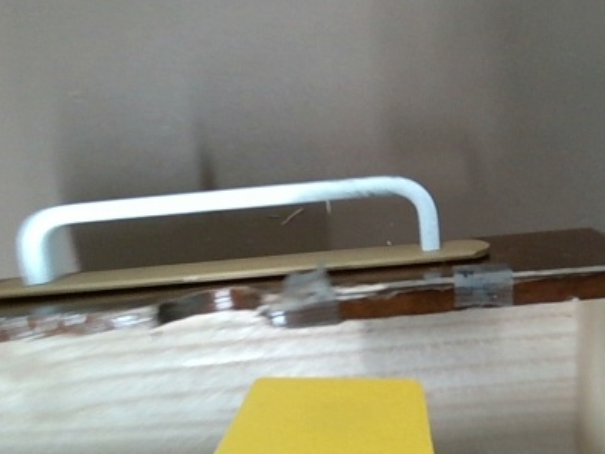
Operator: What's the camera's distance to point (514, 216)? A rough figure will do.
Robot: 38 centimetres.
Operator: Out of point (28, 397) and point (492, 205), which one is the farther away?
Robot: Point (492, 205).
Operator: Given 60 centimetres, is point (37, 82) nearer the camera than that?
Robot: Yep.
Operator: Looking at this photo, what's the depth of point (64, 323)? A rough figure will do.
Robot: 21 centimetres.
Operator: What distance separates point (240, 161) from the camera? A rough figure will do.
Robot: 39 centimetres.
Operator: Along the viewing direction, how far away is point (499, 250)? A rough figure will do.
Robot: 24 centimetres.
